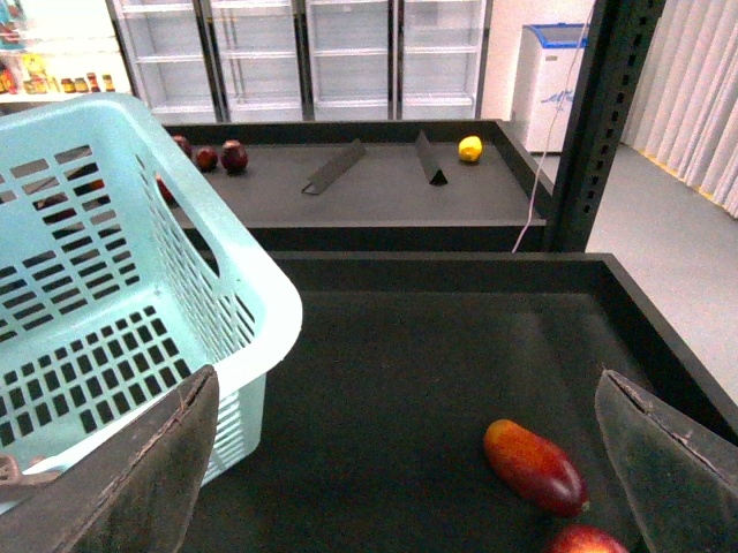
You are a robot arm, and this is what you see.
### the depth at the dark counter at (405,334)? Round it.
It's roughly 72 cm from the lens.

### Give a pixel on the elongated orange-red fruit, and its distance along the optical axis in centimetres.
(533,466), 47 cm

